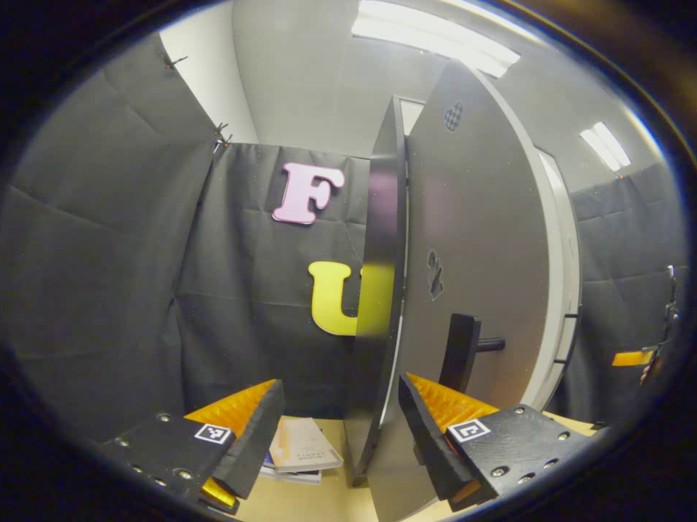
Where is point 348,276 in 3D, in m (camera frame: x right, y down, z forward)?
(0.002, 0.070, 0.907)

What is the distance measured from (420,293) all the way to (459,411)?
0.227 meters

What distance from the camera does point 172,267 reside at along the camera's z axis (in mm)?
631

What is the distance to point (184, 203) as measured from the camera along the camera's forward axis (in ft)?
2.246

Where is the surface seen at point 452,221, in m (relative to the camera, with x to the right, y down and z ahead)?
(0.118, -0.051, 0.240)

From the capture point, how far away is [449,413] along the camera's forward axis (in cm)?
8.3

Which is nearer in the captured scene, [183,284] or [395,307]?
[395,307]

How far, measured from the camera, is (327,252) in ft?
2.989

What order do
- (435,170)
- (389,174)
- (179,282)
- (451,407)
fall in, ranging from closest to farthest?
(451,407)
(435,170)
(389,174)
(179,282)

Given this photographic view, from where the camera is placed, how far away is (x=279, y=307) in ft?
2.654

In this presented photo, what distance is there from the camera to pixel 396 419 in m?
0.284

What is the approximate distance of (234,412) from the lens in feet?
0.268

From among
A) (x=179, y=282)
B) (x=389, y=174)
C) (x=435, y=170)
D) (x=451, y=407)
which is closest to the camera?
(x=451, y=407)

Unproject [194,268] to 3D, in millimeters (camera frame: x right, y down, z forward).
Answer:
(-566, 30, 717)

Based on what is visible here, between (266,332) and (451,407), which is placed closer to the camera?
(451,407)

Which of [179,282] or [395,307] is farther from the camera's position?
[179,282]

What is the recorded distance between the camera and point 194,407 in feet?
1.915

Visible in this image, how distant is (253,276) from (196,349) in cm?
39.4

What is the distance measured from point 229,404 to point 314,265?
0.792m

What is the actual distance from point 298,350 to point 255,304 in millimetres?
254

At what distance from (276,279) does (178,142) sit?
0.741 meters

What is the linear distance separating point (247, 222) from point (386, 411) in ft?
2.734

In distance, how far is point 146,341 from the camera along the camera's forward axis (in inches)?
18.04
